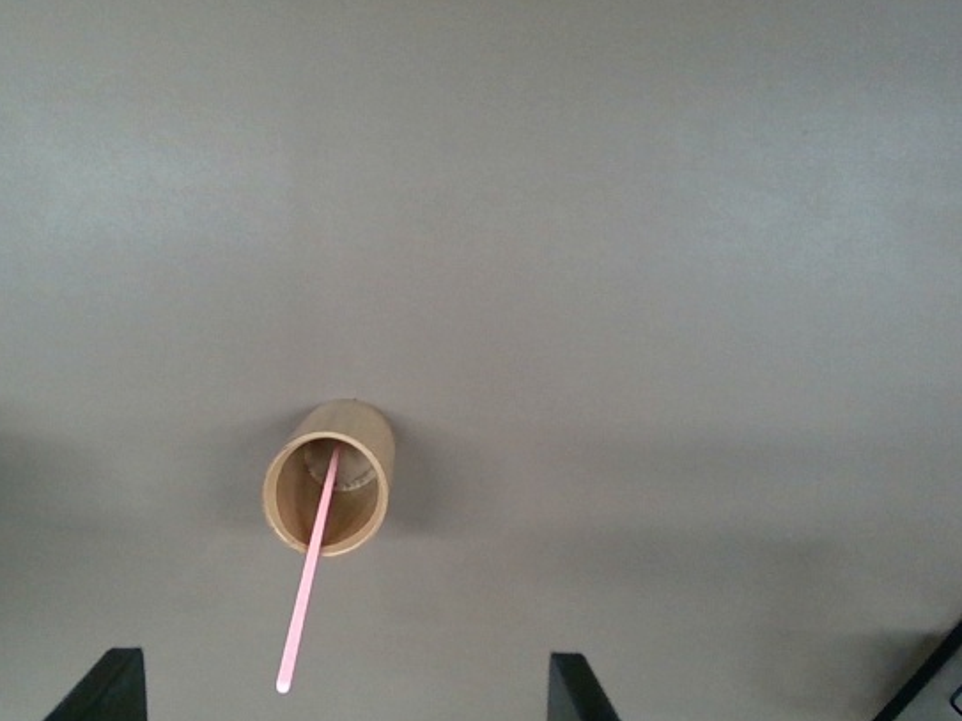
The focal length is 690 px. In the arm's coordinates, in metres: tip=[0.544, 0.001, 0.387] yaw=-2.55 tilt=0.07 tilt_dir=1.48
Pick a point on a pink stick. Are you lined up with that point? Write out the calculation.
Pink stick: at (333, 463)
Where the gripper would land: (401, 410)
Offset right in the image ≈ -0.046 m
Offset up in the image ≈ -0.028 m
Image right, in the arm's axes = (cos(yaw), sin(yaw)) = (cos(-2.55), sin(-2.55)) = (-0.830, -0.558)
Image up, in the arm's axes = (-sin(yaw), cos(yaw)) = (0.558, -0.830)
Move = offset right × image right + offset up × image up = -0.046 × (-0.830, -0.558) + (-0.028) × (0.558, -0.830) = (0.023, 0.049) m
Target = tip + move = (0.544, 0.001) + (0.023, 0.049) = (0.567, 0.050) m
Distance to move = √(0.023² + 0.049²) = 0.054 m
Lined up (within 0.02 m)? 0.054 ≥ 0.02, so no
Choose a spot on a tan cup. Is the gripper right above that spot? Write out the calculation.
Tan cup: at (353, 424)
Where the gripper would land: (401, 410)
Offset right in the image ≈ -0.030 m
Offset up in the image ≈ 0.003 m
Image right, in the arm's axes = (cos(yaw), sin(yaw)) = (cos(-2.55), sin(-2.55)) = (-0.830, -0.558)
Image up, in the arm's axes = (-sin(yaw), cos(yaw)) = (0.558, -0.830)
Move = offset right × image right + offset up × image up = -0.030 × (-0.830, -0.558) + 0.003 × (0.558, -0.830) = (0.027, 0.014) m
Target = tip + move = (0.544, 0.001) + (0.027, 0.014) = (0.571, 0.015) m
Distance to move = √(0.027² + 0.014²) = 0.030 m
Lined up (within 0.02 m)? 0.030 ≥ 0.02, so no
